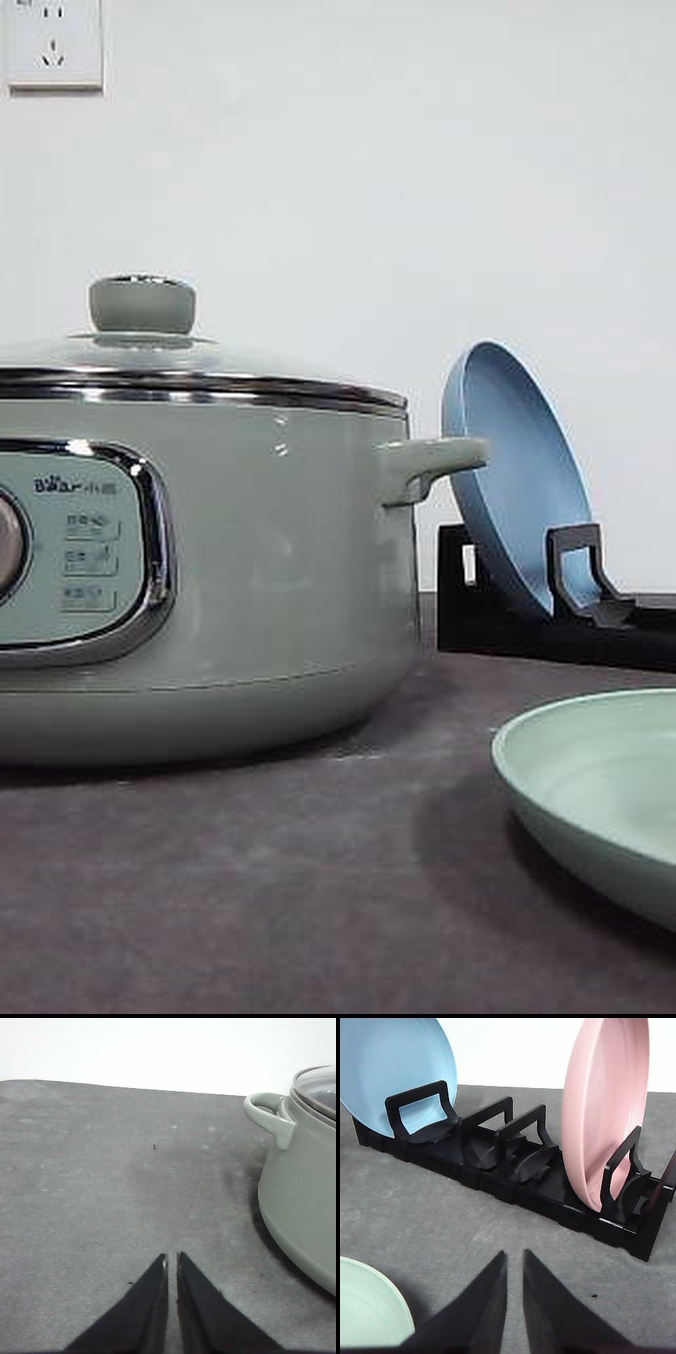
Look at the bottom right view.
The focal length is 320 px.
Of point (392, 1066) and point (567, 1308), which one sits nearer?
point (567, 1308)

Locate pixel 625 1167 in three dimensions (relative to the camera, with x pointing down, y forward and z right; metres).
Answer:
(-0.021, 0.350, 0.131)

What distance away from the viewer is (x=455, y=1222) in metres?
0.319

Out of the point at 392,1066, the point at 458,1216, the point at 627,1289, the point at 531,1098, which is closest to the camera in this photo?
the point at 627,1289

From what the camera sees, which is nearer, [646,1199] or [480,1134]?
[646,1199]

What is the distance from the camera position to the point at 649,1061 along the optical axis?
1.117ft

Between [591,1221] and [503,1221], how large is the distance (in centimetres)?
8.7

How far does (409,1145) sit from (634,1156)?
0.272 m

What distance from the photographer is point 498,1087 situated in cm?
68.8

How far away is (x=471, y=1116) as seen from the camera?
351 millimetres

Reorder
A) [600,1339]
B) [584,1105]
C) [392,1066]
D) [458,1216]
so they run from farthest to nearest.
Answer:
[392,1066] > [458,1216] > [584,1105] > [600,1339]

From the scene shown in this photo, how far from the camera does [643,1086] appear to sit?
0.358 m

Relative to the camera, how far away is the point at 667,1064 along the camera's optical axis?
636 mm

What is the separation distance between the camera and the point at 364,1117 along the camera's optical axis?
39.2 centimetres

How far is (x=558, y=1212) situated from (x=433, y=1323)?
0.806 feet

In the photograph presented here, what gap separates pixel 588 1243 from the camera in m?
0.298

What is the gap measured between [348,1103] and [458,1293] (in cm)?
26.4

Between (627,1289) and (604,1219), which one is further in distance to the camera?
(604,1219)

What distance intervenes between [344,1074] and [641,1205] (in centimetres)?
36.9

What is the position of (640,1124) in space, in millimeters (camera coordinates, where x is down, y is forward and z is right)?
(-72, 368, 155)

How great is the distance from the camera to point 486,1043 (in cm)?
64.7

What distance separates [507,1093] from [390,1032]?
0.276m

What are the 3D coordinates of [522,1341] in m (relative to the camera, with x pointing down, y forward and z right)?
(0.106, 0.219, 0.010)
